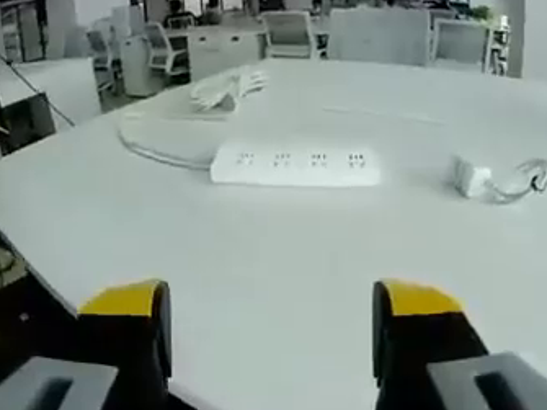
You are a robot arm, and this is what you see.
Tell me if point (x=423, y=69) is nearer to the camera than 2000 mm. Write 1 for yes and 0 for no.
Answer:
1
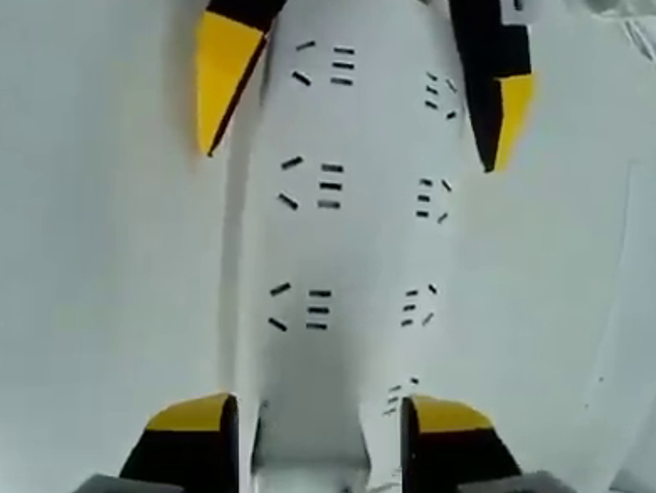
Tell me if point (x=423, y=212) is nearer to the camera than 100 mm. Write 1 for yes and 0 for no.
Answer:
0
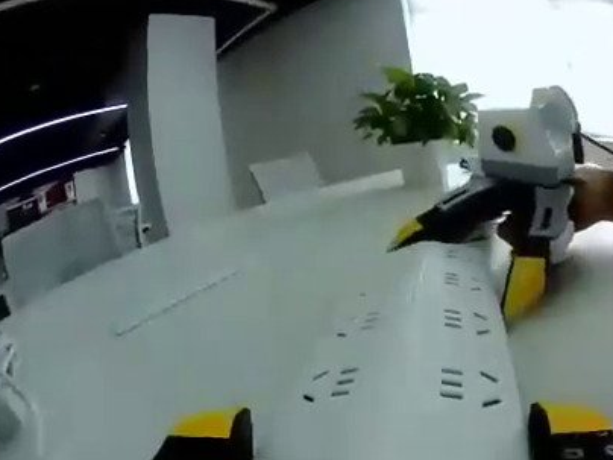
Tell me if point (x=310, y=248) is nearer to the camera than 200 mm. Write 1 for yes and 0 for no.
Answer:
0
